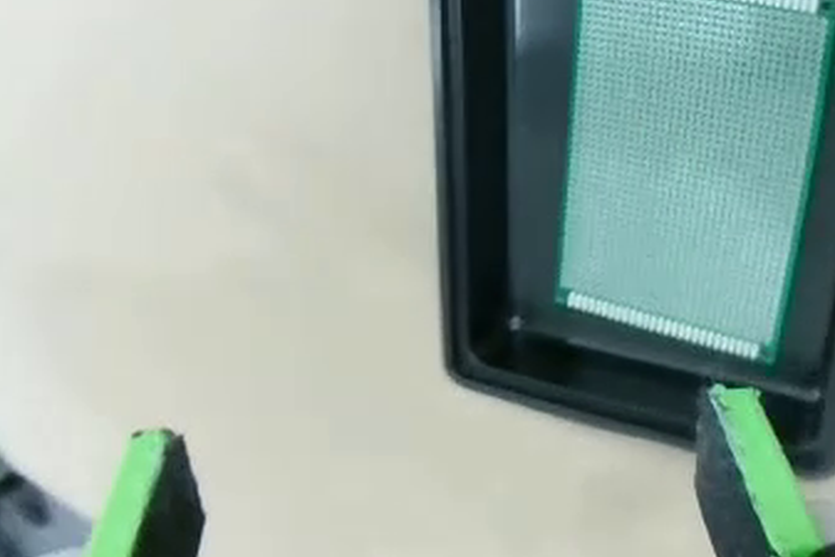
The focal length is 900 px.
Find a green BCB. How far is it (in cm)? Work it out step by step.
Position in the image: (702, 157)
Opposite edges: (569, 146), (812, 181)
Apparent size = √((812 − 569)² + (181 − 146)²) = 246 px
Physical size ≈ 7.9 cm
Distance from the camera = focal length × physical size / apparent size = 900 × 7.9 / 246 = 28.9 cm
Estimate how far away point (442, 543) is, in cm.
39.1
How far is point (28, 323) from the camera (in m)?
0.516
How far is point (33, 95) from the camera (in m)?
0.436
